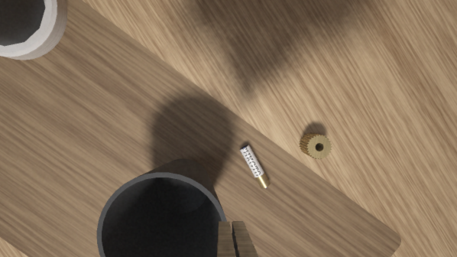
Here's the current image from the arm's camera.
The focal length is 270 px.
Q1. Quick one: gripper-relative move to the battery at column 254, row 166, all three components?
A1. 3.4 cm right, 0.6 cm up and 13.3 cm forward

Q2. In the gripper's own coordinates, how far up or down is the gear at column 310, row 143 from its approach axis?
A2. 3.0 cm up

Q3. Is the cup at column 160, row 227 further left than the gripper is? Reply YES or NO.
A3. YES

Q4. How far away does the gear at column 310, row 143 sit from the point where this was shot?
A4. 24.3 cm

